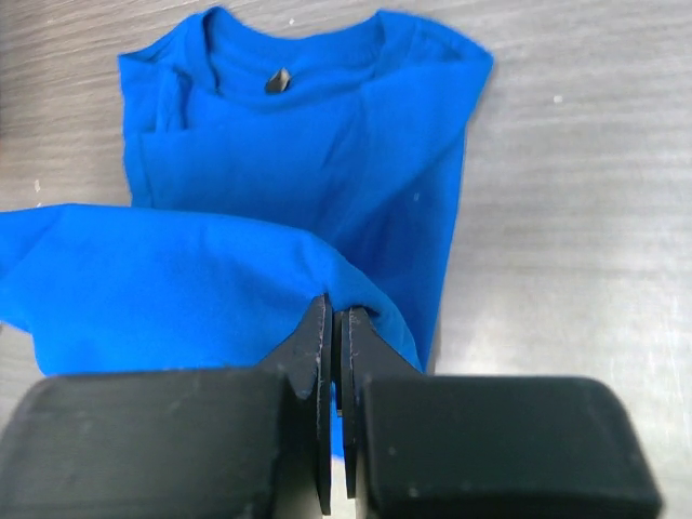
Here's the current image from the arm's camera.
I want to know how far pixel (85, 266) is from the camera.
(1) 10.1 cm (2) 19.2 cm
(2)
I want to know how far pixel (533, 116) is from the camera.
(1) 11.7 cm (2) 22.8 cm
(2)
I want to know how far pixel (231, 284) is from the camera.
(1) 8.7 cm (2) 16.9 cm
(2)
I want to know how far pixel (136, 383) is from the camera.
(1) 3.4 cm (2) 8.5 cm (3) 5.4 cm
(1)
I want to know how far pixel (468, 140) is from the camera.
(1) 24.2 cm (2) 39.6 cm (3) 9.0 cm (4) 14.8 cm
(1)
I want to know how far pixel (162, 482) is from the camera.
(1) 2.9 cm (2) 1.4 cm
(1)
